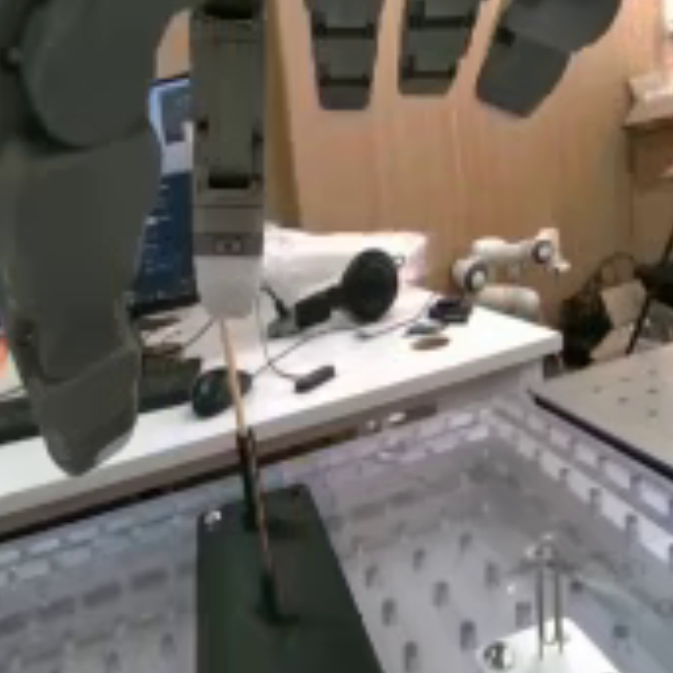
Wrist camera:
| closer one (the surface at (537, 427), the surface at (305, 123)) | the surface at (537, 427) |
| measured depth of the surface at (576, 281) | 3.01 m |
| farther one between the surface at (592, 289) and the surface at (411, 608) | the surface at (592, 289) |
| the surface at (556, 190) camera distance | 2.92 m |
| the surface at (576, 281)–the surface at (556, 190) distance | 0.39 m |
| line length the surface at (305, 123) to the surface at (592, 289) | 1.73 m |
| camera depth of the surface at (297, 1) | 2.37 m |
